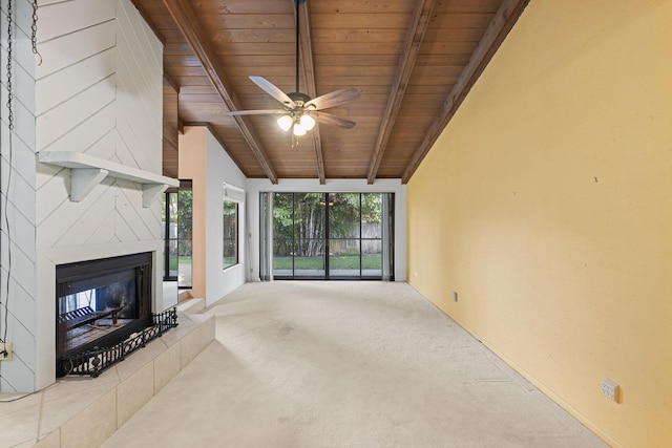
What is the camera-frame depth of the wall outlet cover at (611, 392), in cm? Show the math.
Edges: (605, 378), (618, 402)
Actual size across the view ≈ 17.1 cm
Apparent size = sqrt((618 - 605)^2 + (402 - 378)^2) = 27 px
Focal length ≈ 320 px
Depth = focal length * actual size / apparent size = 320 * 17.1 / 27 = 202.7 cm
